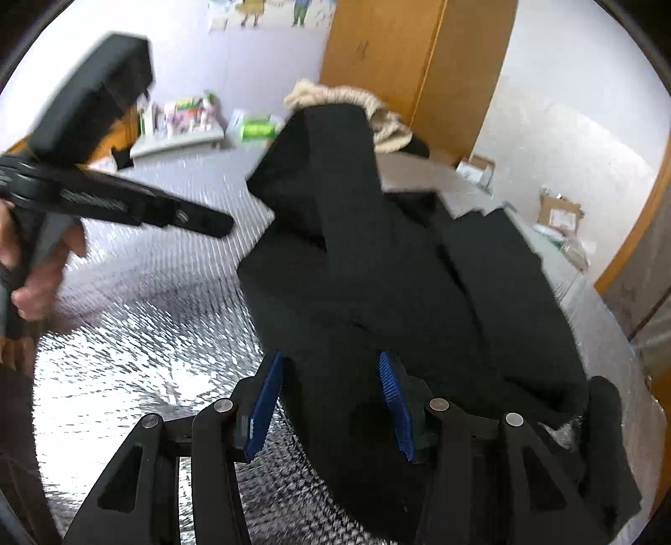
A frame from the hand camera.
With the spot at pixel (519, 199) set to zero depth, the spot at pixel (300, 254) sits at -82 cm.
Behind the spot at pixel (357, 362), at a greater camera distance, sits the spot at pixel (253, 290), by 3 cm.
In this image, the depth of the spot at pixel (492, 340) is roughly 16 cm.
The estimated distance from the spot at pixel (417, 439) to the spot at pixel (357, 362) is 8 cm.
